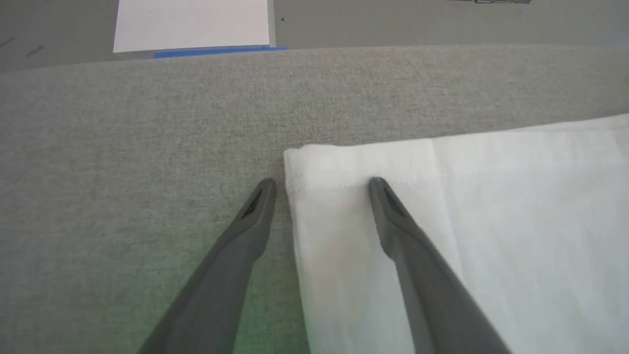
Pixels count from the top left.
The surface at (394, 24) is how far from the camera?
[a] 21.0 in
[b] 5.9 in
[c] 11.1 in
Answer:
a
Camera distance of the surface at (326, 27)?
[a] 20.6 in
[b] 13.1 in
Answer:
a
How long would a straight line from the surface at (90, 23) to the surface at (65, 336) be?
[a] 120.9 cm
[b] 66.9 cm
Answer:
b
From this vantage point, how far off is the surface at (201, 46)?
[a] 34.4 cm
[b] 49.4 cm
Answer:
a
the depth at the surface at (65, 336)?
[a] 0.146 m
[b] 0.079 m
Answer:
b
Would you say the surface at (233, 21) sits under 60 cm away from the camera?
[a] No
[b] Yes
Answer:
b
